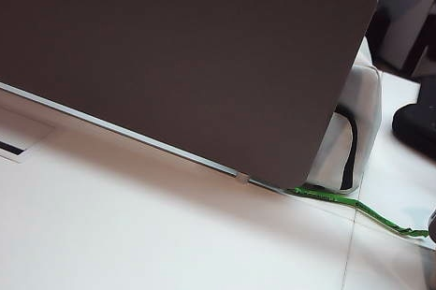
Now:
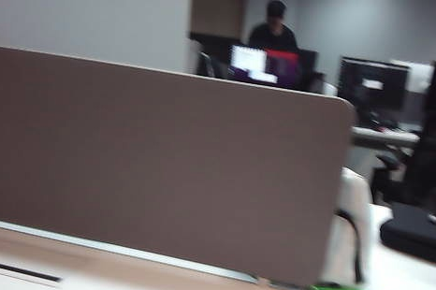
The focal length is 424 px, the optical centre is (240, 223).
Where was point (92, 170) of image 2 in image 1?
[53, 23]
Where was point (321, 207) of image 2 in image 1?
[314, 106]
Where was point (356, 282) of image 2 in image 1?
[342, 189]
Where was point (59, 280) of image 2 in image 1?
[21, 152]
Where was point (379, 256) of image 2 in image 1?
[382, 151]
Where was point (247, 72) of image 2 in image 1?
out of view
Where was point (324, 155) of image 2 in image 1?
[326, 44]
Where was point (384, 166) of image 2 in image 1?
out of view
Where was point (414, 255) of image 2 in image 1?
[422, 153]
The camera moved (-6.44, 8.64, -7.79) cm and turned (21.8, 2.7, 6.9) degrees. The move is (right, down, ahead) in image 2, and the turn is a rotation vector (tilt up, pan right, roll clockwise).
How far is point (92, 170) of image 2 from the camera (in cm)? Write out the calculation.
Match in image 1: (53, 23)
Lens distortion: small
Corrected for the turn = (53, 23) rotated by (-21.8, -2.7, -6.9) degrees = (34, 218)
Disparity in x = 34 - 92 = -58 px
Pixels from centre = 34 - 240 = -206 px
Depth = (focal length · move right - pixels from centre · move ahead) / disparity = (424 · (-6.44) - (-206) · (-7.79)) / (-58) = (-2730.56 - 1604.74) / (-58) = -4335.3 / (-58) = 74.7 cm
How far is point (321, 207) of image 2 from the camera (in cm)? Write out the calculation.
Match in image 1: (314, 106)
Lens distortion: small
Corrected for the turn = (314, 106) rotated by (-21.8, -2.7, -6.9) degrees = (287, 264)
Disparity in y = 264 - 207 = 57 px
Pixels from centre = 264 - 223 = 41 px
Depth = (focal length · move down - pixels from centre · move ahead) / disparity = (424 · 8.64 - 41 · (-7.79)) / 57 = (3663.36 - (-319.39)) / 57 = 3982.75 / 57 = 69.9 cm
